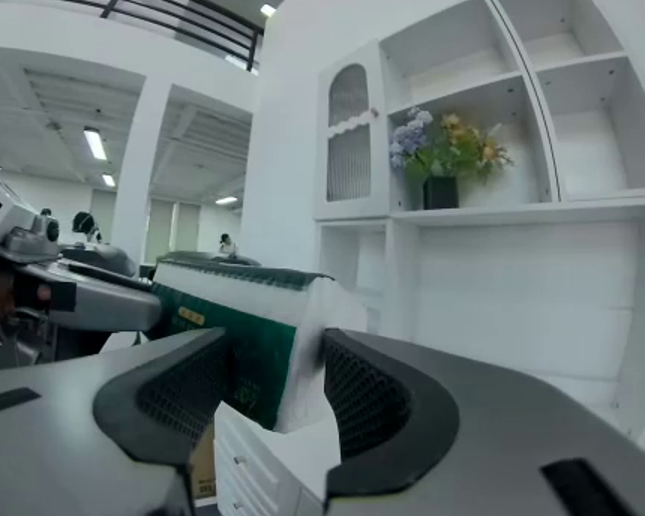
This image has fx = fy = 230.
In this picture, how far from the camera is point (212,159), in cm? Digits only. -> 290.3
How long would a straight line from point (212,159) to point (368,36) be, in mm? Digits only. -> 2832
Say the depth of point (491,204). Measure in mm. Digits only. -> 630
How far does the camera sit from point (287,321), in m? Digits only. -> 0.104
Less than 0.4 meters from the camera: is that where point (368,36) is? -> no
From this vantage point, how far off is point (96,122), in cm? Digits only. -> 166.0
